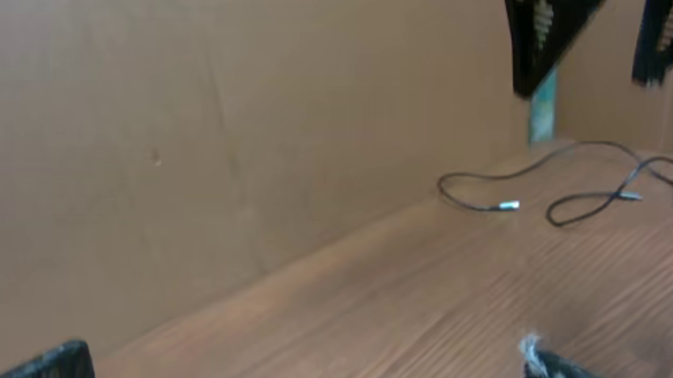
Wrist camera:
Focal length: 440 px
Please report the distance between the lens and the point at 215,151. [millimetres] 591
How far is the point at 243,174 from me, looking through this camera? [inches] 24.5
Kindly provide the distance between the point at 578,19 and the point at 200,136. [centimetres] 45.2
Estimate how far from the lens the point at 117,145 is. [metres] 0.519
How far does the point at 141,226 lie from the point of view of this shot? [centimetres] 55.3
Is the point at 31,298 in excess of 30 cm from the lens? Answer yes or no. Yes.
